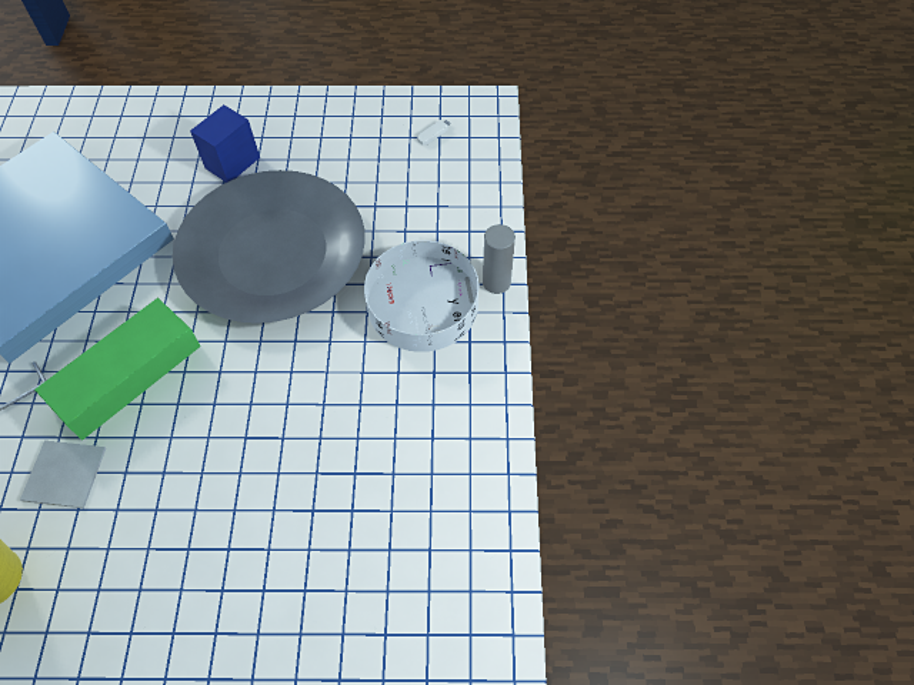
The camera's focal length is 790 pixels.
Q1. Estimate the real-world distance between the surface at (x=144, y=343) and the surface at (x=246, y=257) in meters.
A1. 0.15

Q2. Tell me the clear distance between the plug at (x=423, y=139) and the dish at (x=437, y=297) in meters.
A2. 0.16

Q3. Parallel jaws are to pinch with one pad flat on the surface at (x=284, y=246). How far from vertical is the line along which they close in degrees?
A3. 0

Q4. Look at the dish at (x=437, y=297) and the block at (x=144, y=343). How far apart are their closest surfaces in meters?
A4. 0.17

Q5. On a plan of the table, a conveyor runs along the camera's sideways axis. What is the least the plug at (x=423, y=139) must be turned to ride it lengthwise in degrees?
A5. 44

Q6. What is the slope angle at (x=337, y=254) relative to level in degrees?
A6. 21

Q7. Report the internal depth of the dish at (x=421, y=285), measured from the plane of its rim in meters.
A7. 0.03

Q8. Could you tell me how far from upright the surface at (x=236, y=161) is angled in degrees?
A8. 0

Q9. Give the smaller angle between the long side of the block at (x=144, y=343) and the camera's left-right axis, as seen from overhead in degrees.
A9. 47

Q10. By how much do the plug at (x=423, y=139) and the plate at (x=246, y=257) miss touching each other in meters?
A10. 0.12

